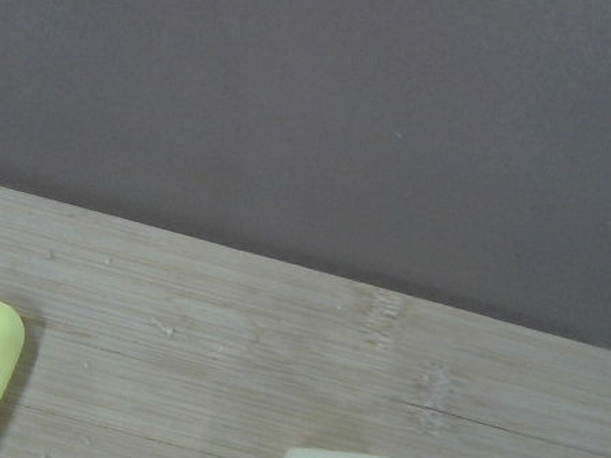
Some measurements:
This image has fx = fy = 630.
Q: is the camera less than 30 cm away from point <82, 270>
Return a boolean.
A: true
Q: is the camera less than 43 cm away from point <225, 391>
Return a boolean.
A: true
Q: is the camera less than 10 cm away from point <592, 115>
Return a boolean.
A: false
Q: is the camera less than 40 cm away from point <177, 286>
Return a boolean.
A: true
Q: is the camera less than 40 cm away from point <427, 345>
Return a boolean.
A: true
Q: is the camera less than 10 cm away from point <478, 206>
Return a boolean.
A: false
